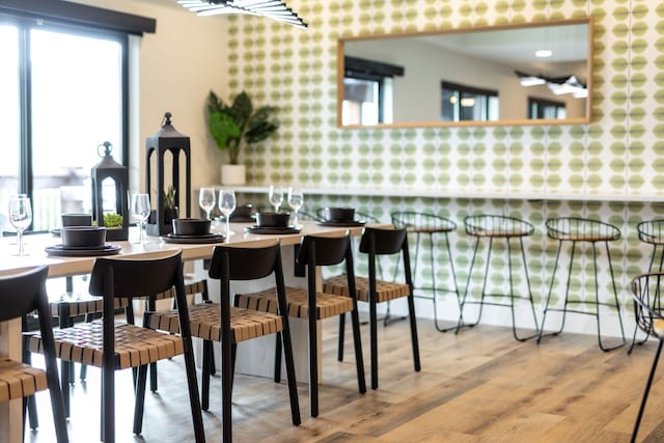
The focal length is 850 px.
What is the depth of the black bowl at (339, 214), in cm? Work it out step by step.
Endpoints: (325, 214), (354, 215)
Actual span ≈ 16.5 cm
Span in pixels = √((354 - 325)² + (215 - 214)²) = 29 px
Distance from the camera = focal length · actual span / span in pixels = 850 · 16.5 / 29 = 483.6 cm
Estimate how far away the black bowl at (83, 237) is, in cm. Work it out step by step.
Endpoints: (61, 237), (105, 237)
Actual span ≈ 16.9 cm
Span in pixels = 105 - 61 = 44 px
Distance from the camera = focal length · actual span / span in pixels = 850 · 16.9 / 44 = 326.5 cm
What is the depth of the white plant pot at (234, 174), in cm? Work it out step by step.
Endpoints: (220, 174), (246, 174)
Actual span ≈ 21.2 cm
Span in pixels = 246 - 220 = 26 px
Distance from the camera = focal length · actual span / span in pixels = 850 · 21.2 / 26 = 693.1 cm
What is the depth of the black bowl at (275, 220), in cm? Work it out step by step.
Endpoints: (256, 220), (289, 220)
Actual span ≈ 16.5 cm
Span in pixels = 289 - 256 = 33 px
Distance from the camera = focal length · actual span / span in pixels = 850 · 16.5 / 33 = 425.0 cm
